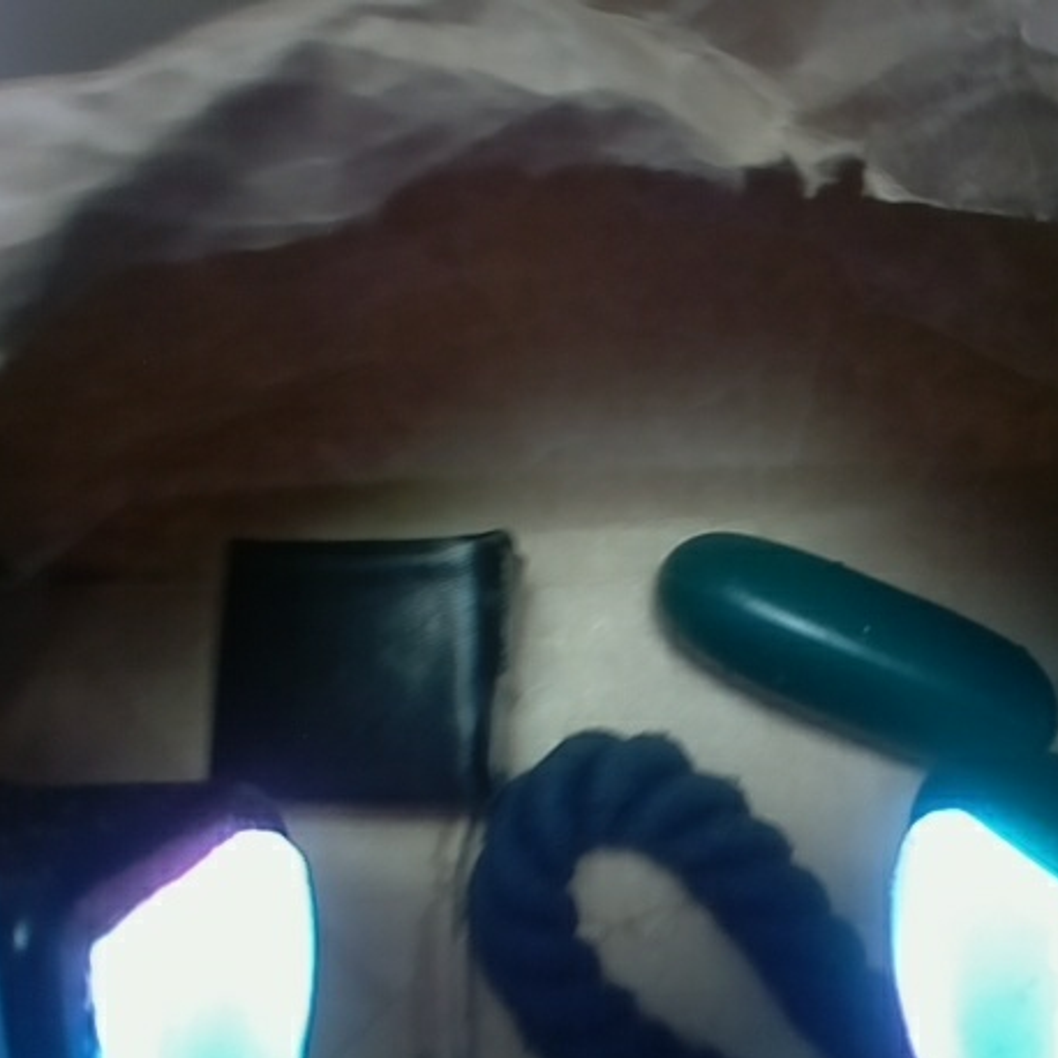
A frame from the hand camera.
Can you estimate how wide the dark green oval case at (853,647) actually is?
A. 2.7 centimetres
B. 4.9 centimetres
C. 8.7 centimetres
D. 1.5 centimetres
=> A
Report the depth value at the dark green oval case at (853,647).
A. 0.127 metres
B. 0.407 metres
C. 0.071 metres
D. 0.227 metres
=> A
